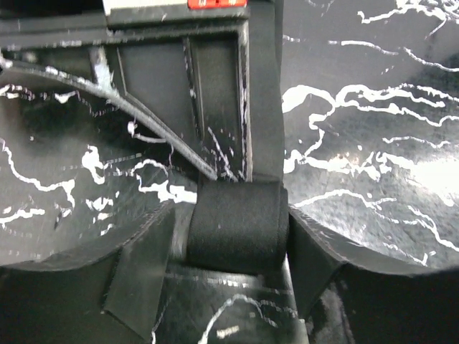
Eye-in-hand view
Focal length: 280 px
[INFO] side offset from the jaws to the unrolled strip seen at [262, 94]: Right: 2.2 cm
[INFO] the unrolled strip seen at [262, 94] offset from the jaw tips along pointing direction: 7.4 cm
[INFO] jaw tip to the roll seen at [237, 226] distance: 2.2 cm
